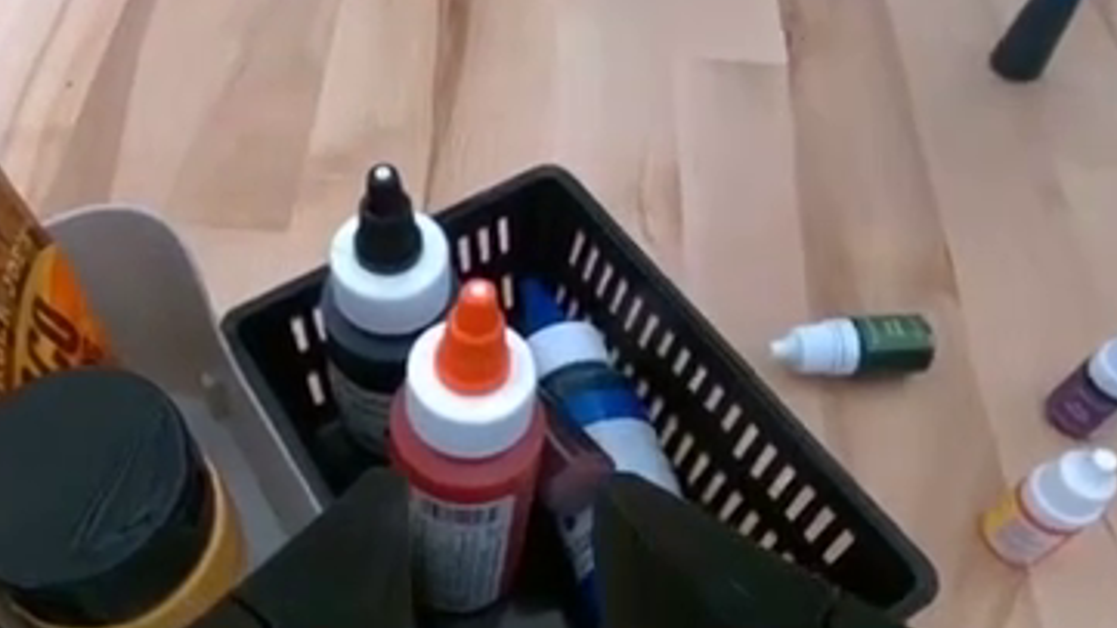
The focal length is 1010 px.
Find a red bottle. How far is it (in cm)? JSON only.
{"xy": [465, 419], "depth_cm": 20.5}
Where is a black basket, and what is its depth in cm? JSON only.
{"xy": [536, 230], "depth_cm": 30.7}
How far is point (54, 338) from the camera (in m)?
0.235
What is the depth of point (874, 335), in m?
0.306
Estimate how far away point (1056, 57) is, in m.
0.402
